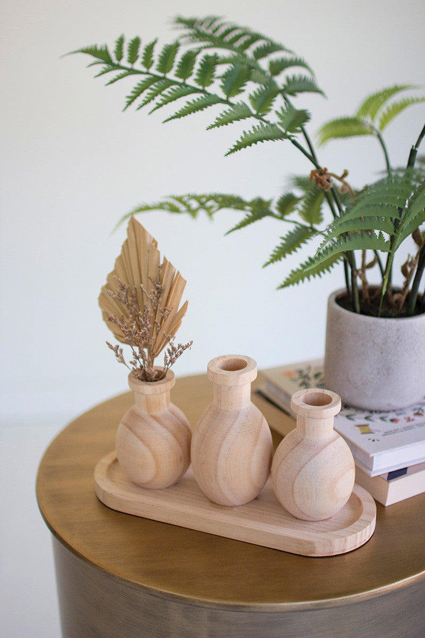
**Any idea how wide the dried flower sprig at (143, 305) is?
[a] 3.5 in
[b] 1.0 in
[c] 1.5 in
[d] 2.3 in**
[a]

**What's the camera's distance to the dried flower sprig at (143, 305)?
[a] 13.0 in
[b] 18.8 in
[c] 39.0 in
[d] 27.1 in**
[c]

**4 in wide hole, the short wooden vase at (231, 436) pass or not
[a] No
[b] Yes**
[b]

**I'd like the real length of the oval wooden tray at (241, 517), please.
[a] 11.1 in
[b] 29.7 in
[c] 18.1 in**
[a]

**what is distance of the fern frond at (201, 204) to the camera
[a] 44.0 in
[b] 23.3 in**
[a]

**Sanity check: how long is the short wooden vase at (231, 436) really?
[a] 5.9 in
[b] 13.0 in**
[a]

